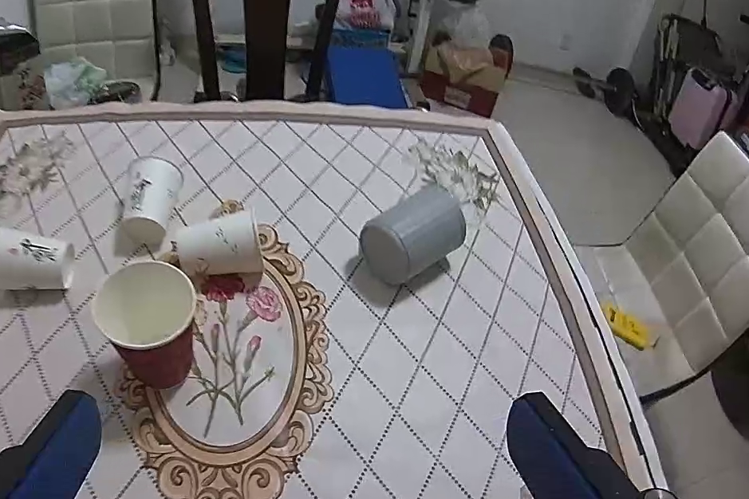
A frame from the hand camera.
Suppose both were swapped for identical balls at the same spots. Which ball would appear larger, the grey ribbed cup at (412, 233) or the white padded chair at (714, 248)?
A) the white padded chair
B) the grey ribbed cup
Answer: B
Would a hand coming straight in from the left edge of the frame pass the red paper cup at (149, 324)'s horizontal position before reaching the grey ribbed cup at (412, 233)'s?
A) yes
B) no
Answer: A
Shove the dark wooden chair at (269, 9) away from the white padded chair at (714, 248): does it go left or right in this picture?
A) left
B) right
Answer: A
In 'the white padded chair at (714, 248) is ___ the camera than the dark wooden chair at (269, 9)', which phrase, closer to or farther from, would make the sentence wrong?
A) farther from
B) closer to
Answer: A
Moving sideways at a steady speed, the white padded chair at (714, 248) would exit the picture slowest by heading which way, left or right?
A) left
B) right
Answer: A
A laser rangefinder at the camera fires one pulse that strikes both the grey ribbed cup at (412, 233) and the dark wooden chair at (269, 9). Does the reflection off the grey ribbed cup at (412, 233) come back later?
A) yes
B) no
Answer: B
